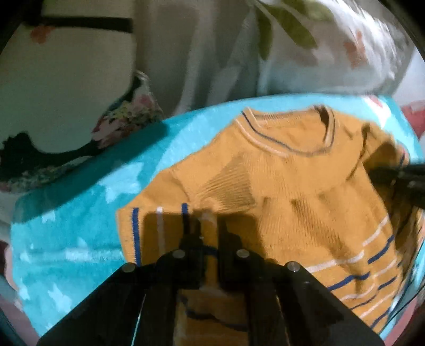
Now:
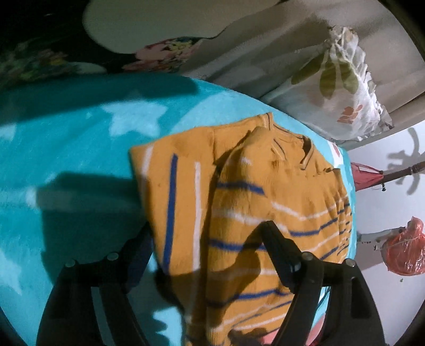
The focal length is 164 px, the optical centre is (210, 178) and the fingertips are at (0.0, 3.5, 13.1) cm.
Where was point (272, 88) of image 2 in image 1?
[256, 76]
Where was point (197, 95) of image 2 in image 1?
[166, 137]
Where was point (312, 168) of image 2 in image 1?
[343, 138]
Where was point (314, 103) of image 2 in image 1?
[308, 63]
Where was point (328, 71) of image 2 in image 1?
[285, 18]
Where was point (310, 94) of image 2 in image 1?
[294, 57]
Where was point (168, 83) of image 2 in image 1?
[141, 140]
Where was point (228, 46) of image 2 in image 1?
[179, 69]
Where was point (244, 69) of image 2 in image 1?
[222, 75]
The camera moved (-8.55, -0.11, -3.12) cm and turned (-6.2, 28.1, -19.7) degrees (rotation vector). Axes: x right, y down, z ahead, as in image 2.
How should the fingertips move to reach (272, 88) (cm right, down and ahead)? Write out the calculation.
Match in image 1: (256, 76)
Lens distortion: large, but it mostly cancels out here
Without the rotation = (256, 76) rotated by (6.2, -28.1, 19.7) degrees = (211, 66)
Parallax in x = 211 - 272 = -61 px
Pixels from centre = 211 - 210 = 1 px
Depth = (focal length × move right - pixels from centre × move ahead) / parallax = (164 × (-8.55) - 1 × (-3.12)) / (-61) = (-1402.2 - (-3.12)) / (-61) = -1399.08 / (-61) = 22.9 cm
Right of the camera ≈ 10.3 cm
Down from the camera ≈ -15.0 cm
Offset = (right, down, depth) - fingertips = (10.3, -15.0, 22.9) - (0.0, 3.5, 13.1) = (10.3, -18.5, 9.8) cm
Would the fingertips close on that exact spot? no
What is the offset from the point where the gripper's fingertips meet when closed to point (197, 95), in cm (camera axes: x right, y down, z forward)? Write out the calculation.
Match in image 1: (166, 137)
Lens distortion: small
Without the rotation = (166, 137) rotated by (6.2, -28.1, 19.7) degrees = (83, 68)
Parallax in x = 83 - 197 = -114 px
Pixels from centre = 83 - 210 = -127 px
Depth = (focal length × move right - pixels from centre × move ahead) / parallax = (164 × (-8.55) - (-127) × (-3.12)) / (-114) = (-1402.2 - 396.24) / (-114) = -1798.44 / (-114) = 15.8 cm
Right of the camera ≈ -1.4 cm
Down from the camera ≈ -8.8 cm
Offset = (right, down, depth) - fingertips = (-1.4, -8.8, 15.8) - (0.0, 3.5, 13.1) = (-1.4, -12.3, 2.7) cm
Would the fingertips close on that exact spot? no
